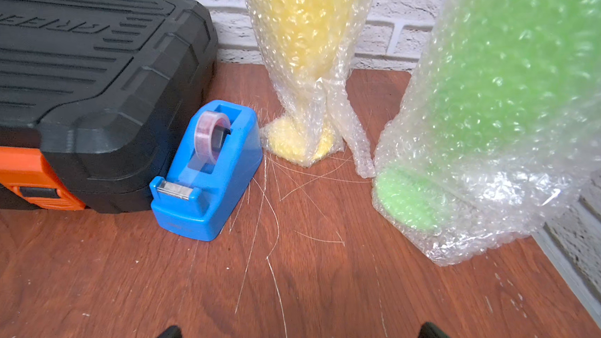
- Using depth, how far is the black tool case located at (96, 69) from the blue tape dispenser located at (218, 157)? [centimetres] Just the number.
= 11.6
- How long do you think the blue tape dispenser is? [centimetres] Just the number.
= 11.9
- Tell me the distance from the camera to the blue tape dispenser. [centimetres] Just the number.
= 19.3
